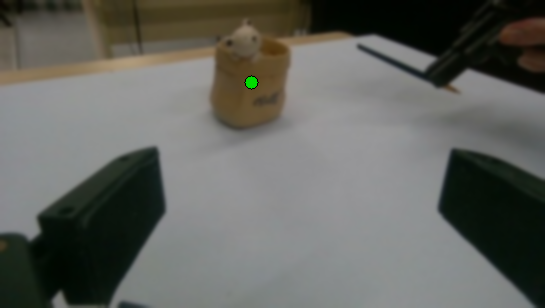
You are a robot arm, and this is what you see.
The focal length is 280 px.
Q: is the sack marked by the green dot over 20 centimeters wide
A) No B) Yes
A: A
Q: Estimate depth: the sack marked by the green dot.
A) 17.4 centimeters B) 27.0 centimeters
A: B
